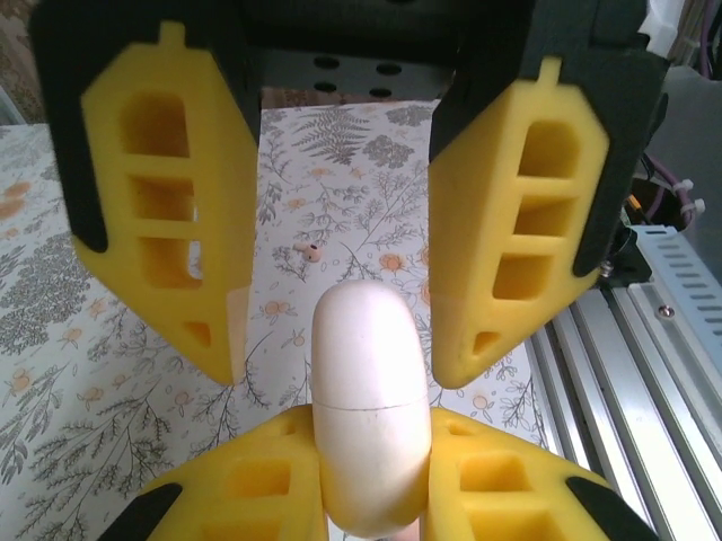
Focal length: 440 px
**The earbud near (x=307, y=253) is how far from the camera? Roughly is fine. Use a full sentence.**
Along the camera's viewing axis, the earbud near (x=307, y=253) is 39 cm out.

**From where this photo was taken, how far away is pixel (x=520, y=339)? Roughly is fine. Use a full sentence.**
Pixel (x=520, y=339) lies at roughly 9 cm from the camera.

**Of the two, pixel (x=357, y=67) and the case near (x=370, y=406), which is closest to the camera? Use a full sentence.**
Depth-wise, of pixel (x=357, y=67) and the case near (x=370, y=406), the nearer is the case near (x=370, y=406).

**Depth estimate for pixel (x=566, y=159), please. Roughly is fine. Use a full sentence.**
The z-distance from the camera to pixel (x=566, y=159) is 8 cm.

